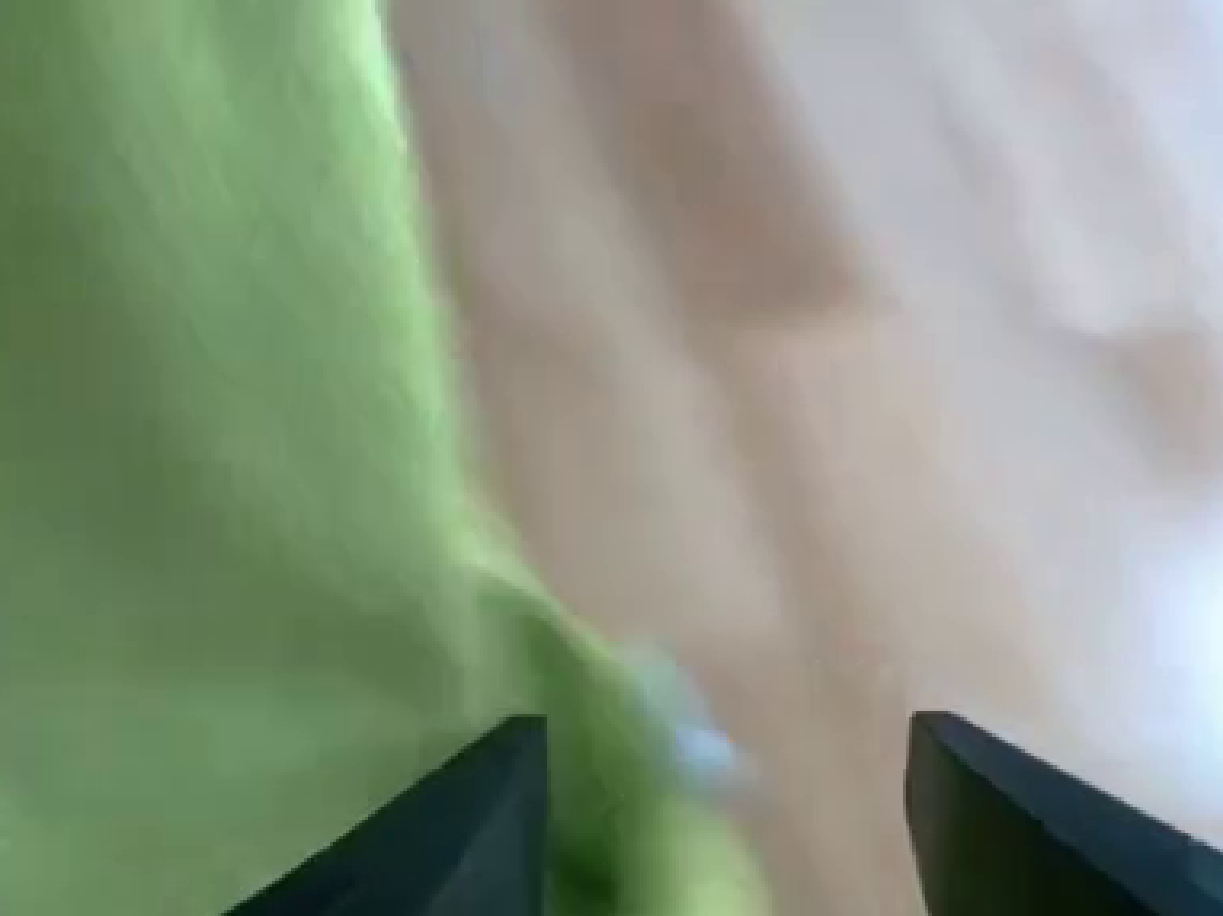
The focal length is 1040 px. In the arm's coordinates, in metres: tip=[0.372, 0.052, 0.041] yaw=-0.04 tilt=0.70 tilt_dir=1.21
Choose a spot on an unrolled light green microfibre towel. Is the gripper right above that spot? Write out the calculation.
Unrolled light green microfibre towel: at (72, 603)
Where the gripper would land: (629, 795)
Gap right in the image ≈ -0.078 m
Gap up in the image ≈ 0.023 m
Image right, in the arm's axes = (cos(yaw), sin(yaw)) = (cos(-0.04), sin(-0.04)) = (0.999, -0.040)
Image up, in the arm's axes = (-sin(yaw), cos(yaw)) = (0.040, 0.999)
Move = gap right * image right + gap up * image up = -0.078 * (0.999, -0.040) + 0.023 * (0.040, 0.999) = (-0.077, 0.026) m
Target = tip + move = (0.372, 0.052) + (-0.077, 0.026) = (0.295, 0.078) m
Distance to move = sqrt((-0.077)^2 + 0.026^2) = 0.081 m
Lined up (within 0.02 m)? 0.081 >= 0.02, so no
